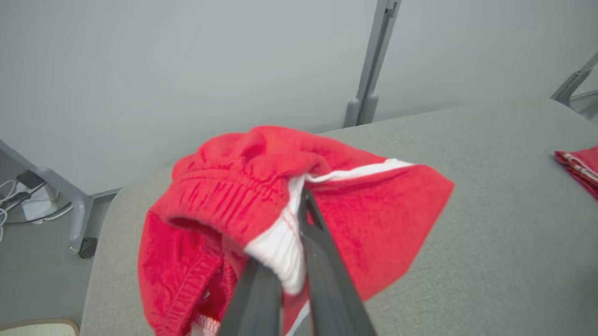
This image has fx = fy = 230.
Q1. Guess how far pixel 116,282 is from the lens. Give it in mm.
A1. Approx. 321 mm

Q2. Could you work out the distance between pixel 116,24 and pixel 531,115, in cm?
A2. Approx. 93.0 cm

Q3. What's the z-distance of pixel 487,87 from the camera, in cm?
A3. Approx. 89.6 cm

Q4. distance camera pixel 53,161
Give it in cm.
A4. Approx. 61.5 cm

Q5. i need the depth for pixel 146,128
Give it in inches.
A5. Approx. 24.4 in

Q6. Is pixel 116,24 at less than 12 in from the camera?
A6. No

